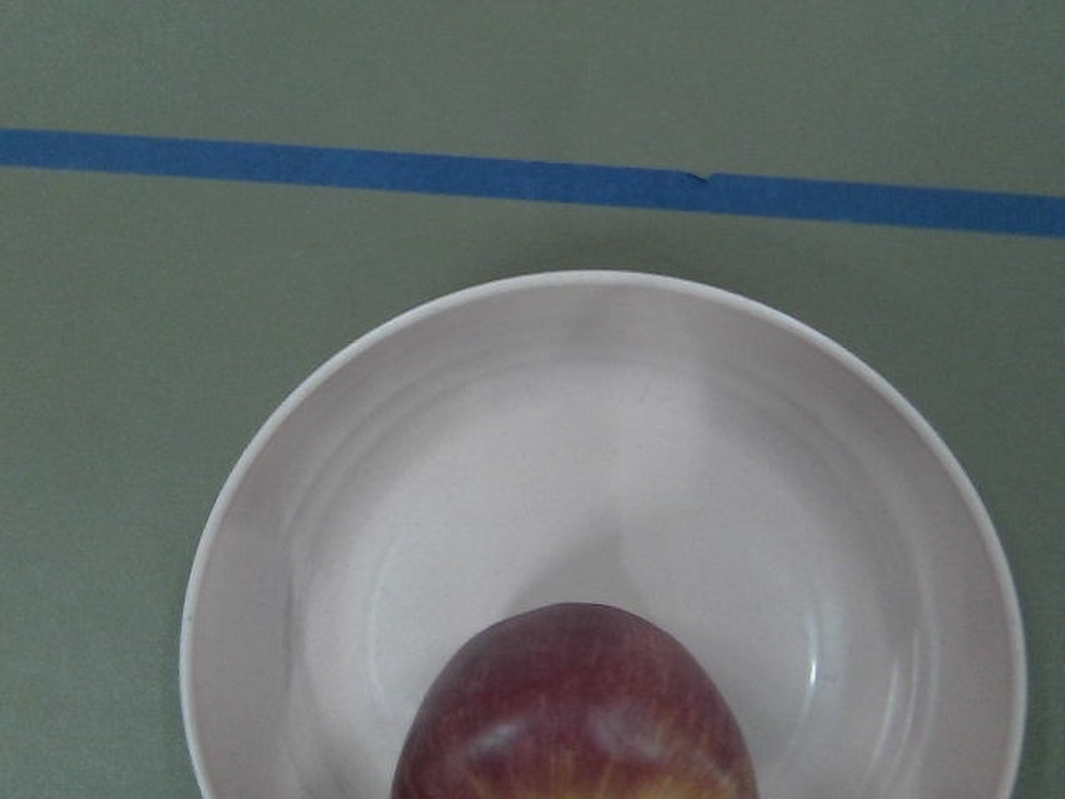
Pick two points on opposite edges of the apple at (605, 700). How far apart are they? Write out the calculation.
Physical size ≈ 6.4 cm
Edge pixels: (425, 700), (723, 700)
Apparent size = 723 - 425 = 298 px
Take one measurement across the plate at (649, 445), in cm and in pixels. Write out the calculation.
Physical size ≈ 17.2 cm
Edge pixels: (203, 535), (994, 535)
Apparent size = 994 - 203 = 791 px
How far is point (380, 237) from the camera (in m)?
0.189
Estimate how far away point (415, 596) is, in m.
0.191
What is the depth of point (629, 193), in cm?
18.5
